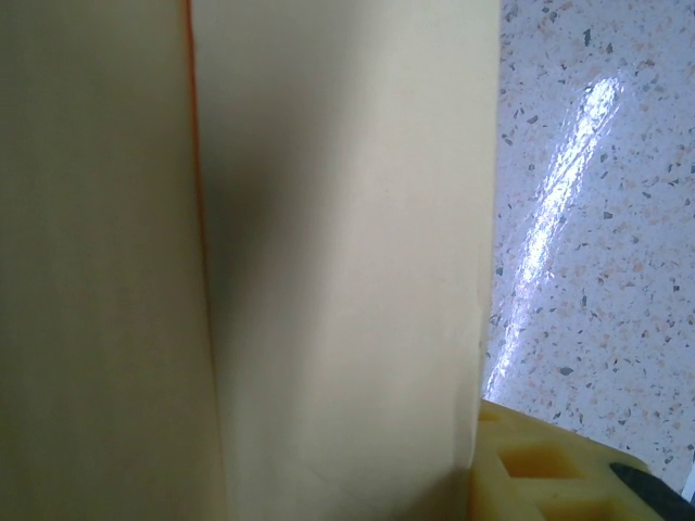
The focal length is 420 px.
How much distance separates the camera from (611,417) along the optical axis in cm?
16.7

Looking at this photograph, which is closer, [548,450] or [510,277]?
[548,450]

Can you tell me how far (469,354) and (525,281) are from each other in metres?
0.115

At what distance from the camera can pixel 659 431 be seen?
0.168 m

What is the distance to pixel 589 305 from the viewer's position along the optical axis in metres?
0.161

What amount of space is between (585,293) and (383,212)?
14.0cm

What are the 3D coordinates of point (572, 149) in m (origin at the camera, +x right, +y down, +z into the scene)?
(0.083, -0.041, 0.154)

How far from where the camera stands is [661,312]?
16.2 cm

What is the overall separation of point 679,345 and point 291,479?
0.572 feet

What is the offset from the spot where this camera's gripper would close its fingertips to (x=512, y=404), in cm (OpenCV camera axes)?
(6.4, 2.3, 7.4)

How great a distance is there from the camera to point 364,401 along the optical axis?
5.4 centimetres

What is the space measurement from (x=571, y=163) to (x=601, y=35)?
1.79 inches

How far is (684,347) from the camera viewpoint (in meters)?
0.163

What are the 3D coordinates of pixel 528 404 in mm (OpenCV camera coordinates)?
(72, 57, 167)

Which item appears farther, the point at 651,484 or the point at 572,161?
the point at 572,161

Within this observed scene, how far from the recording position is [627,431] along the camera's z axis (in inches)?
6.61

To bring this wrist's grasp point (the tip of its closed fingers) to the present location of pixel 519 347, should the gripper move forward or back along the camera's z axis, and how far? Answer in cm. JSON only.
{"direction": "forward", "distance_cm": 7.1}

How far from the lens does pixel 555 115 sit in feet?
0.500

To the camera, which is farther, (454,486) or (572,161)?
(572,161)

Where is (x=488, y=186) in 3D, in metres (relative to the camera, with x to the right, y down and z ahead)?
(0.018, -0.010, 0.055)

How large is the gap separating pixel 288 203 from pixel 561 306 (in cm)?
14.5

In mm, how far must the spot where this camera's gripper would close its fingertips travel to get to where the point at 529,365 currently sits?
100

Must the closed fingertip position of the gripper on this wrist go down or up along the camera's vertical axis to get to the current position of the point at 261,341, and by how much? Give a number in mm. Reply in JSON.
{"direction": "up", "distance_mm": 24}

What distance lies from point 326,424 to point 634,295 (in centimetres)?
15.6

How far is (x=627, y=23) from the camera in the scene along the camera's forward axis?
148mm
